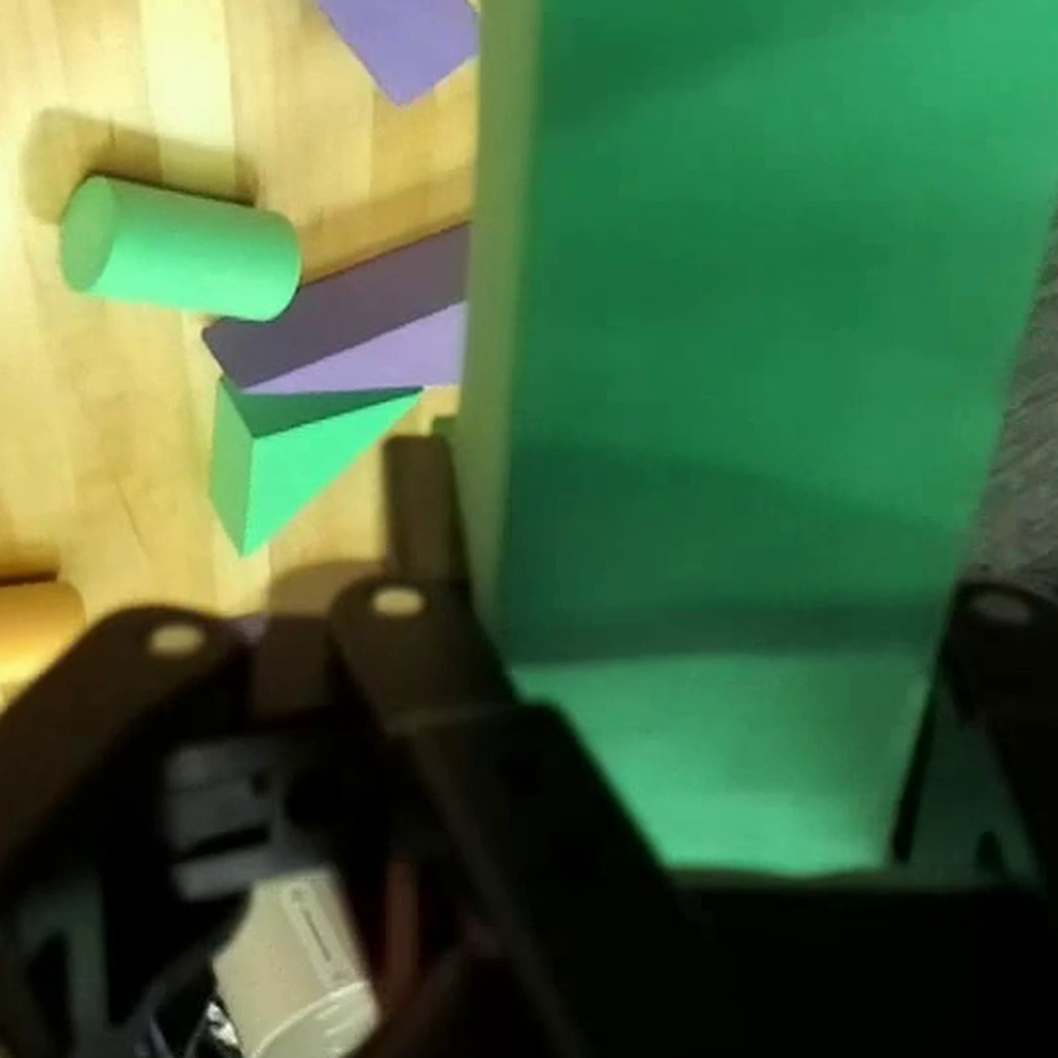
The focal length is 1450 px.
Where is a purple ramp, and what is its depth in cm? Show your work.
Location: (367, 331)
Edges: (333, 276), (377, 388)
Size in the image = √((377 - 333)² + (388 - 276)²) = 120 px
Actual size ≈ 4.7 cm
Depth = focal length · actual size / size in the image = 1450 · 4.7 / 120 = 56.8 cm
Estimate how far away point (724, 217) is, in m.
0.107
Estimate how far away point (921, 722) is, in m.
0.128
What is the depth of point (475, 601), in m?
0.133
